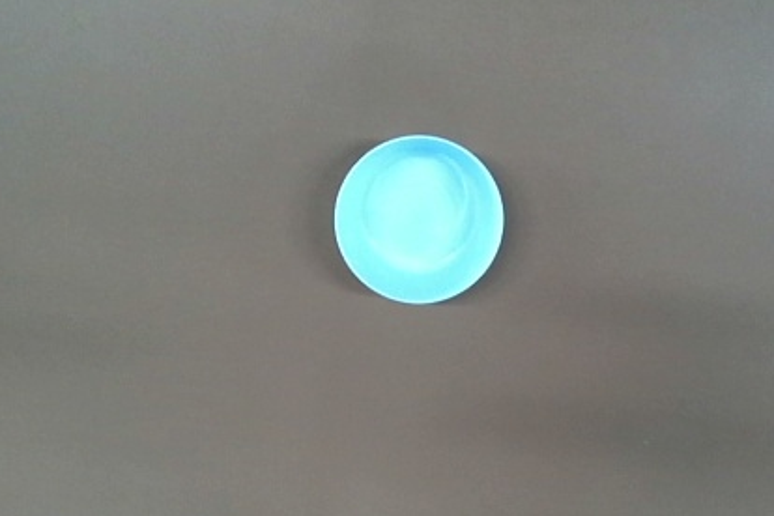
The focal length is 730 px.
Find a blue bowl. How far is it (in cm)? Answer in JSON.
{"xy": [415, 202], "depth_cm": 55.0}
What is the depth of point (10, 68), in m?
0.52
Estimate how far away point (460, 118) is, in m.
0.53
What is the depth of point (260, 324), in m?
0.58
